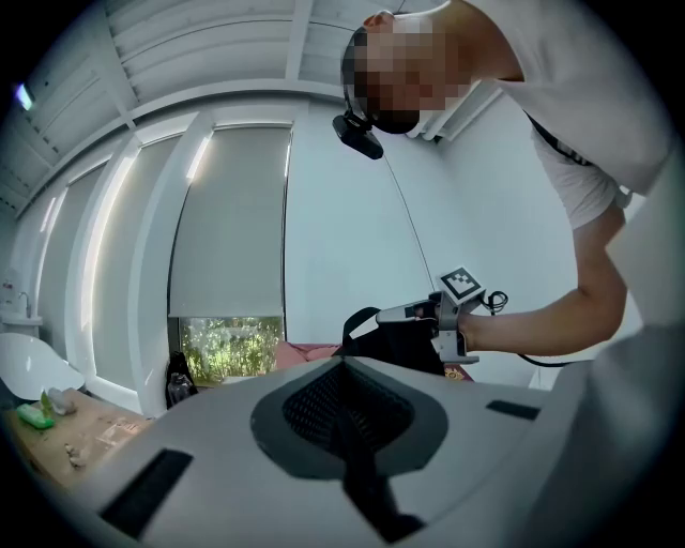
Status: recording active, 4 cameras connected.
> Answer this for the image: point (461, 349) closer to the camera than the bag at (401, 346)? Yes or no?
Yes
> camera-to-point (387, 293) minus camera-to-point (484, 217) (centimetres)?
-24.8 cm
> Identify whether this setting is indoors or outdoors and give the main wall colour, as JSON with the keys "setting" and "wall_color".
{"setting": "indoors", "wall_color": "white"}
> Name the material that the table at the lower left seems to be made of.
Wood, by the look of it
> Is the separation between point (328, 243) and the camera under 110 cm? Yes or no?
Yes
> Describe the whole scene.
A person in a white T-shirt leans in from the right of a bright room, wearing a head-mounted device and a piece of equipment with a black-and-white square marker at the wrist. Tall windows with lowered shades line the left side, with greenery showing below one of them. A table with a few small items stands at the lower left, and part of a grey device with a dark textured recess fills the foreground.
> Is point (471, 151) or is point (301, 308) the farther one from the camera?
Point (471, 151)
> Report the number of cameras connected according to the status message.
4 cameras
